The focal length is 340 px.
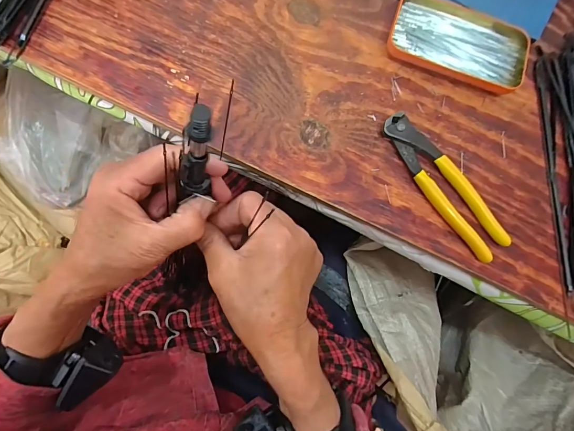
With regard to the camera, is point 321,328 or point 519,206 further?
point 321,328

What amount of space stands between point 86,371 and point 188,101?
0.257 metres

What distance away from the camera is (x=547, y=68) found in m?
0.387

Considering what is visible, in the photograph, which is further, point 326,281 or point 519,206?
point 326,281

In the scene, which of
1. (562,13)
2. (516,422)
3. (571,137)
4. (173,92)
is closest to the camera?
(173,92)

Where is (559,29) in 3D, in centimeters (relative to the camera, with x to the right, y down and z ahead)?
(29.8, -20.4, 39.2)

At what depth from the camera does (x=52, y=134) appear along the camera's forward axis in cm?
59.2

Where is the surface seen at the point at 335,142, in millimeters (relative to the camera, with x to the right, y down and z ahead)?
(48, -73, 346)

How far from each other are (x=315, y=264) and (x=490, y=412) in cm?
44.2

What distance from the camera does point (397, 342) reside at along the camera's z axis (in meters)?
0.469

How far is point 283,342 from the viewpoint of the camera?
245mm

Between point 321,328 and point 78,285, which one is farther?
point 321,328

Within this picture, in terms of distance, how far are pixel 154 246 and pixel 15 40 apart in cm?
26.9

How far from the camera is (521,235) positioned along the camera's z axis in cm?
35.4

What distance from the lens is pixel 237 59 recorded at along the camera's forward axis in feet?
1.131

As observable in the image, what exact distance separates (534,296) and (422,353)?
0.164m

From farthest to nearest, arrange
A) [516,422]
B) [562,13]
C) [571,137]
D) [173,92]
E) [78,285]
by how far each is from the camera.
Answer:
[516,422] → [562,13] → [571,137] → [173,92] → [78,285]

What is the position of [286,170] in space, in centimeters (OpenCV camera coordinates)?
(-0.1, -4.4, 33.7)

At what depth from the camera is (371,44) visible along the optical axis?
0.368m

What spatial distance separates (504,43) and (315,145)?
0.230 m

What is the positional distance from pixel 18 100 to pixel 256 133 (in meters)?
0.523

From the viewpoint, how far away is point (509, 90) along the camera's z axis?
0.363 m

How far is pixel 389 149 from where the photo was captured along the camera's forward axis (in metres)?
0.353
